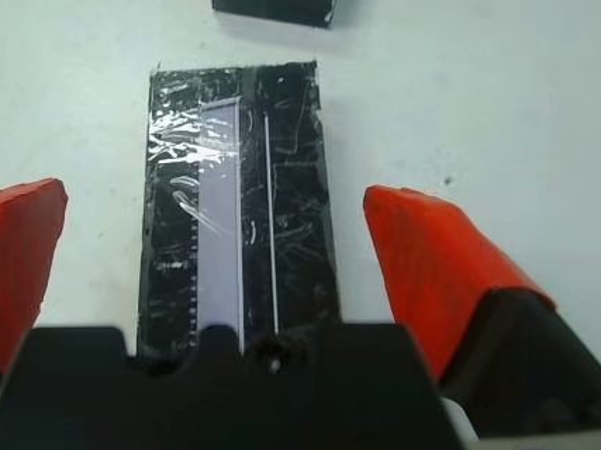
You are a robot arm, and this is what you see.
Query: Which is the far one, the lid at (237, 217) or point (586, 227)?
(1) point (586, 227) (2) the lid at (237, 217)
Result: 1
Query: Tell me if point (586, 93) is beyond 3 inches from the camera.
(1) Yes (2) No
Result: 1
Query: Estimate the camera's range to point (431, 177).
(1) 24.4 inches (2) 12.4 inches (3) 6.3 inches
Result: 3
